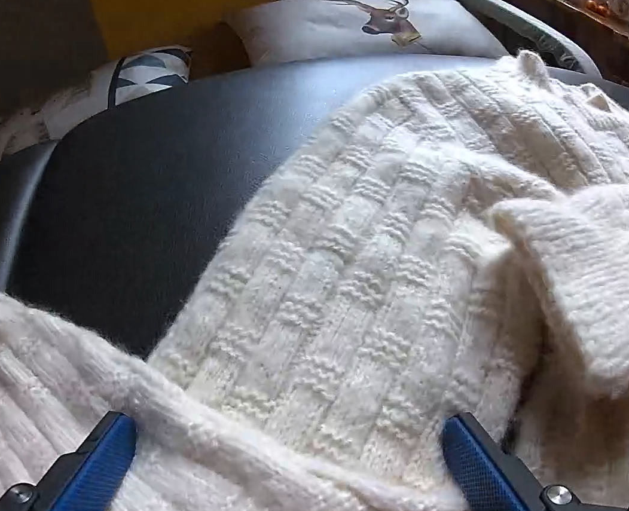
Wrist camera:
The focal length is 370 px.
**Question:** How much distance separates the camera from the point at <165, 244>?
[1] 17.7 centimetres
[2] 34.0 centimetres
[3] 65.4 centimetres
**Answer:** 1

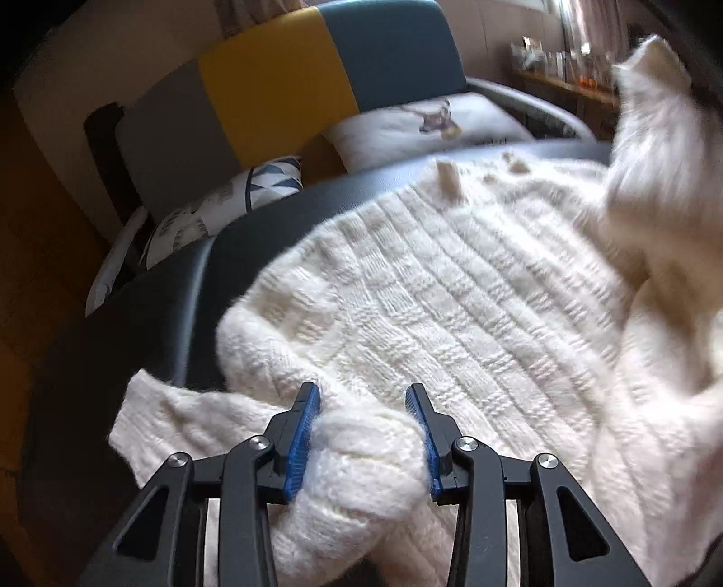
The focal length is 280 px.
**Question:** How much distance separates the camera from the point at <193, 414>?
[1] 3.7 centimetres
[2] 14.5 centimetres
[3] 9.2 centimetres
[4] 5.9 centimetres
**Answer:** 2

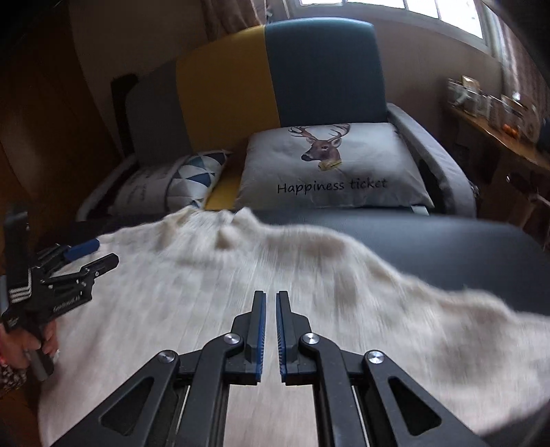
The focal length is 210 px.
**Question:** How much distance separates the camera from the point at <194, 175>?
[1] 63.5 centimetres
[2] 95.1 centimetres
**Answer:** 1

